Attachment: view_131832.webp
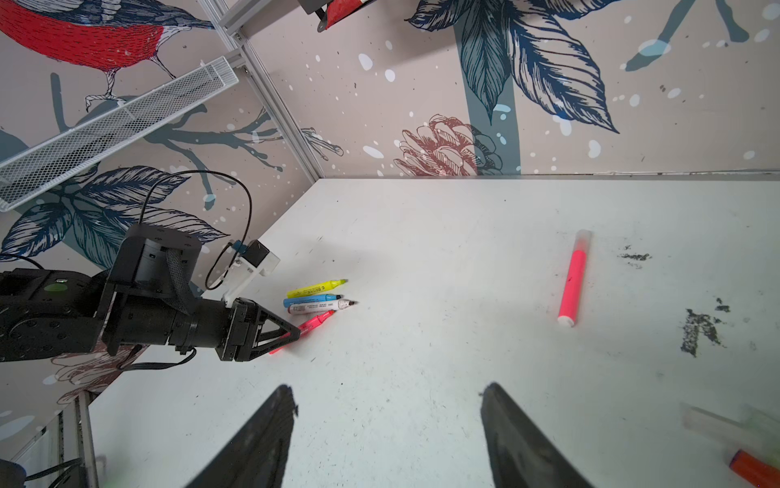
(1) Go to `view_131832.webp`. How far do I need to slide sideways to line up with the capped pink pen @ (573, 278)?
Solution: The lateral shift required before the jaws line up with the capped pink pen @ (573, 278) is 21.8 cm to the right.
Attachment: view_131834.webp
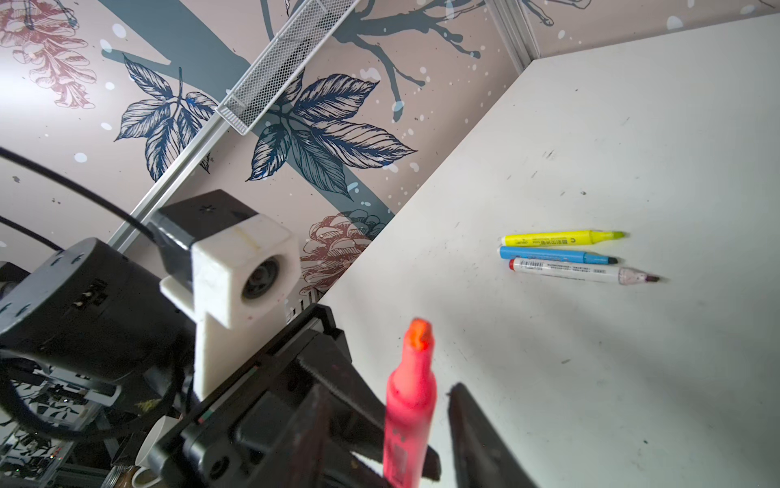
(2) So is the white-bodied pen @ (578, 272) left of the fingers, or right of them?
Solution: Relative to the end effector, the white-bodied pen @ (578, 272) falls on the right.
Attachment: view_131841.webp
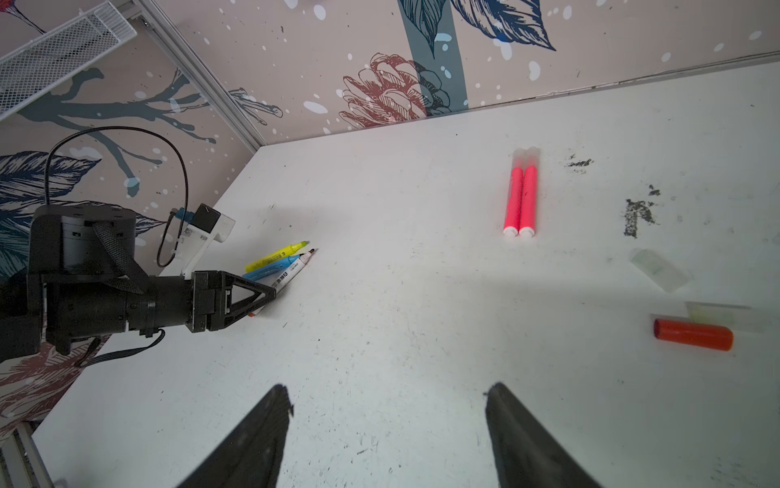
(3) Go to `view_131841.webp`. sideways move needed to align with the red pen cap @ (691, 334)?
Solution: The left/right displacement of the red pen cap @ (691, 334) relative to the tool tip is 23.1 cm to the right.
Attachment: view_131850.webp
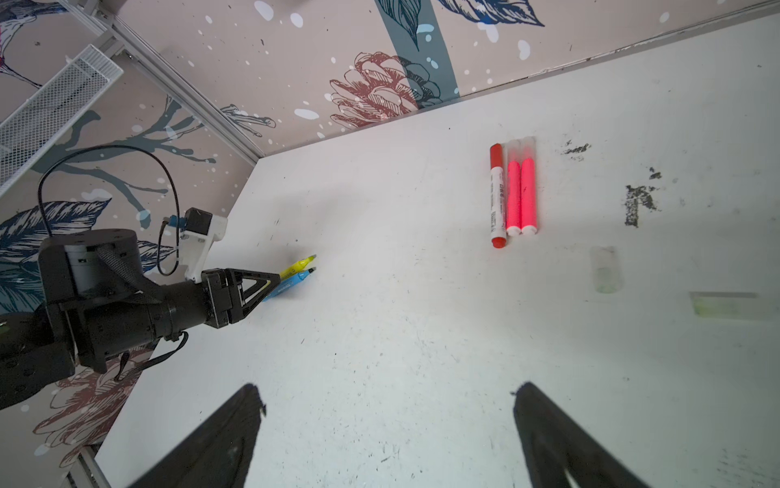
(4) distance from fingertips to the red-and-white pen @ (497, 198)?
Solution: The red-and-white pen @ (497, 198) is located 29.1 cm from the end effector's fingertips.
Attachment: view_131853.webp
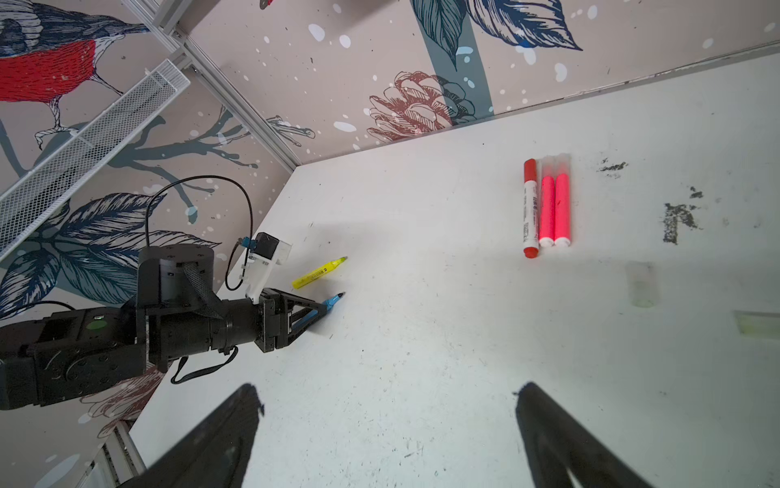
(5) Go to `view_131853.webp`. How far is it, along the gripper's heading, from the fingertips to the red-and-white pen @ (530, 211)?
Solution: The axial distance from the jaws to the red-and-white pen @ (530, 211) is 25.7 cm.
